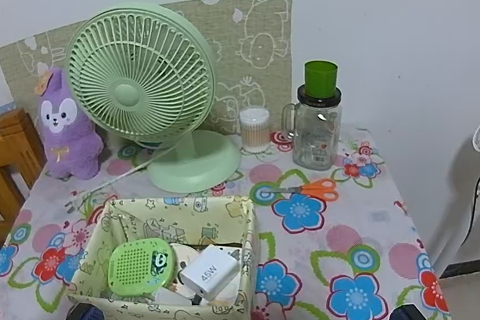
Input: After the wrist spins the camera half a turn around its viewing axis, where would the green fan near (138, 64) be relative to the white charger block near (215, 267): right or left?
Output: right
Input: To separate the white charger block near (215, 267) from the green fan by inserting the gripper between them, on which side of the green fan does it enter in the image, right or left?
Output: right
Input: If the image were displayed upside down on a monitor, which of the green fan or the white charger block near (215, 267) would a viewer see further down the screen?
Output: the green fan
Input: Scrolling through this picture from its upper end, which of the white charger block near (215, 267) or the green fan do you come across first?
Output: the green fan
